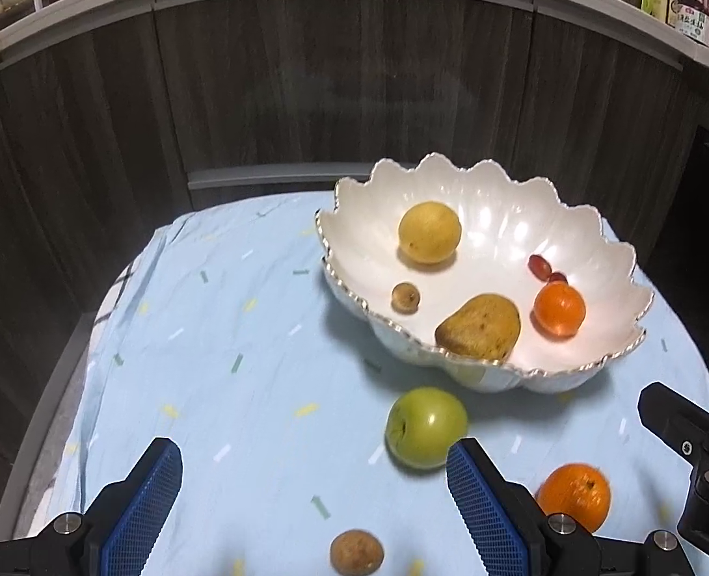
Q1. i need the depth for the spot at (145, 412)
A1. 23.6 cm.

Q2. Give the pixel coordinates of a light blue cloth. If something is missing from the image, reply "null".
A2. (214, 349)

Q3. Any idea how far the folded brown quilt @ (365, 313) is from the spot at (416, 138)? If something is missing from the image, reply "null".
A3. null

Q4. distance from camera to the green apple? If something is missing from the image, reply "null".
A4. 20.5 cm.

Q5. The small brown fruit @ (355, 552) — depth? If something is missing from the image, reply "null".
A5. 16.5 cm.

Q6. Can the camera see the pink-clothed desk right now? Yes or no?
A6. No.

